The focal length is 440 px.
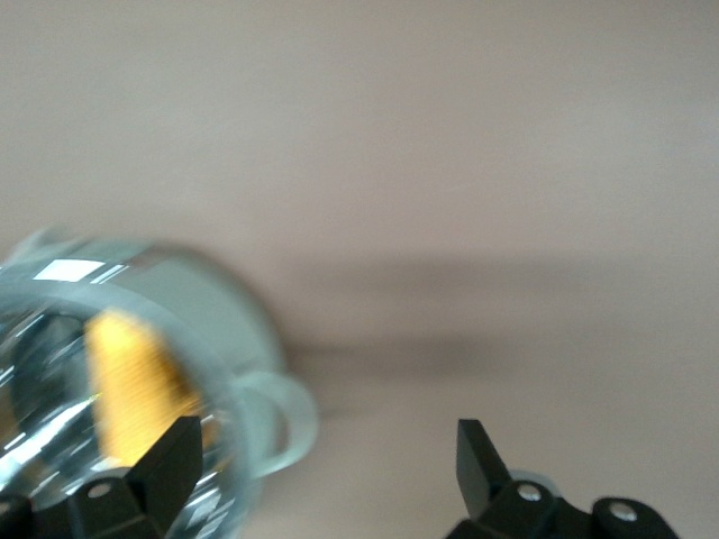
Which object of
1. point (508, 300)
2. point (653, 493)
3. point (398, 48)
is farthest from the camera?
point (653, 493)

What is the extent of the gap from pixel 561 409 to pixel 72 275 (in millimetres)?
424

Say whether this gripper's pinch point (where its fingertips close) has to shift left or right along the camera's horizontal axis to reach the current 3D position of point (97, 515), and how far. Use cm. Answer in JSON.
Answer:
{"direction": "left", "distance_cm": 4.8}

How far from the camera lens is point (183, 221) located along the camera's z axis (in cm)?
37.3

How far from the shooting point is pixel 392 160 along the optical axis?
0.37 m

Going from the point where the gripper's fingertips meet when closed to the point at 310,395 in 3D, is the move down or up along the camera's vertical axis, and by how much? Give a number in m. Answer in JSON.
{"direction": "down", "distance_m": 0.057}

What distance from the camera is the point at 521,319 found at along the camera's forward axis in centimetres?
40.1

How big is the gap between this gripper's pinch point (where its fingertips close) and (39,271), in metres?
0.22

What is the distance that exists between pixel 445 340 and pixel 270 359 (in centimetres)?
16.2

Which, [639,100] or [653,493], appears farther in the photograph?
[653,493]

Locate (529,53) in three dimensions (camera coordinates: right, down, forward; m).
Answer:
(0.139, -0.182, 0.359)

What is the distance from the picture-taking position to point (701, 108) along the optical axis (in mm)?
372

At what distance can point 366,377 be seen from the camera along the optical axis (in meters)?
0.41

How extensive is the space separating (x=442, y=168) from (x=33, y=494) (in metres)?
0.45

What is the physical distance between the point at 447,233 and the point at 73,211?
32.3cm

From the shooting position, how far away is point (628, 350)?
0.41 meters

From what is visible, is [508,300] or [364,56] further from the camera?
[508,300]

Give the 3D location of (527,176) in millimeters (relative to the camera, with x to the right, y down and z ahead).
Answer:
(144, -82, 377)

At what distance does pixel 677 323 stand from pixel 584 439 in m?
0.14

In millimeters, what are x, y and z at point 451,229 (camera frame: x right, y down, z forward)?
(78, -37, 383)

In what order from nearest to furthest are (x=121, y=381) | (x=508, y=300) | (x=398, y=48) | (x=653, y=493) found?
1. (x=121, y=381)
2. (x=398, y=48)
3. (x=508, y=300)
4. (x=653, y=493)

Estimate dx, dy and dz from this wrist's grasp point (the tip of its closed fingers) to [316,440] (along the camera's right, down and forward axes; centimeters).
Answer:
(-3.3, 10.3, 25.2)

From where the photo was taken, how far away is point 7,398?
35.7 cm

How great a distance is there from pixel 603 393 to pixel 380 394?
217 mm

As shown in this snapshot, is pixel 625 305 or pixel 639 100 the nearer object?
pixel 639 100

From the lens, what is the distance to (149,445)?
12.86 inches

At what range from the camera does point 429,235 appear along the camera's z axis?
38.4 cm
